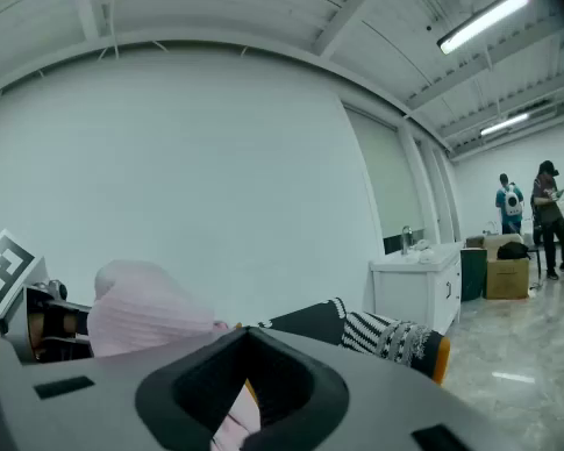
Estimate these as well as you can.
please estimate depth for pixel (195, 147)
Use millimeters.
about 876 millimeters

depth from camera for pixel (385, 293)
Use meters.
about 1.123 meters

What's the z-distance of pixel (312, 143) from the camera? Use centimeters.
about 124.1 centimeters

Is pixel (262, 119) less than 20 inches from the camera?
no

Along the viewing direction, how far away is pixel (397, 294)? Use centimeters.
about 105.1 centimeters

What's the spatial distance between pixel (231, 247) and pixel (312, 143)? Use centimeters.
about 93.5 centimeters

